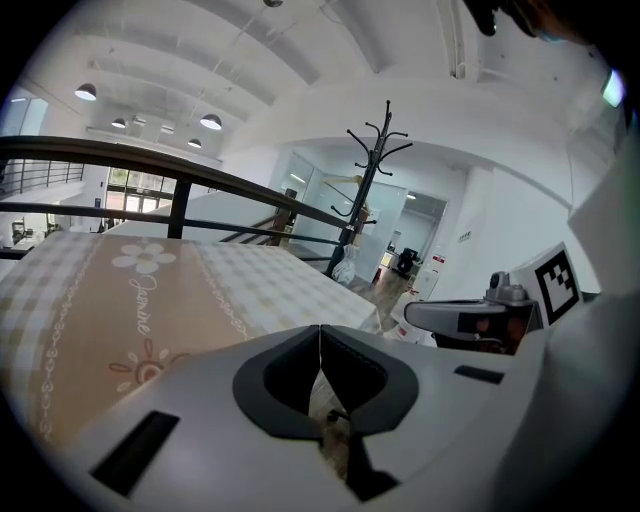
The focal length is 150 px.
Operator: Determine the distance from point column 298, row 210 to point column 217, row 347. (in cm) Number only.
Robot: 83.9
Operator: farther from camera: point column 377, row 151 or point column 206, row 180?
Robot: point column 377, row 151
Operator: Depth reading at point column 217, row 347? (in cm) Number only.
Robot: 18.2
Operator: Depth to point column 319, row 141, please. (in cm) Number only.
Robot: 227.3
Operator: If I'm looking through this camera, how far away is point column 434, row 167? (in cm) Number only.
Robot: 255.8
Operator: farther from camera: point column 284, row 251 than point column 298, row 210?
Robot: no
